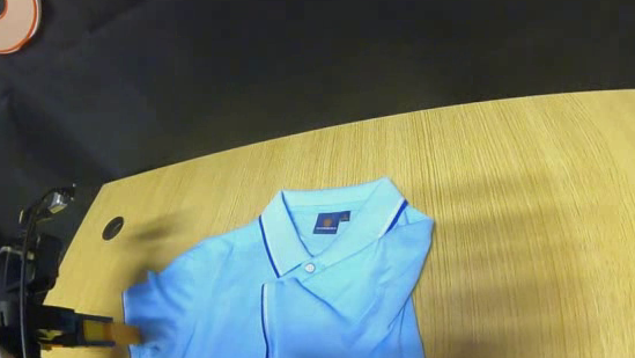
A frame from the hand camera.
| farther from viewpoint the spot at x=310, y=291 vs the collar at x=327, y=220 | The collar at x=327, y=220 |
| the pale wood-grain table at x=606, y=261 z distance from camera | 25.6cm |
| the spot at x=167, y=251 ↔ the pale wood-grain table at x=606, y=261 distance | 53.5cm |
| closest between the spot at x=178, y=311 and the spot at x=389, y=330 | The spot at x=389, y=330 |
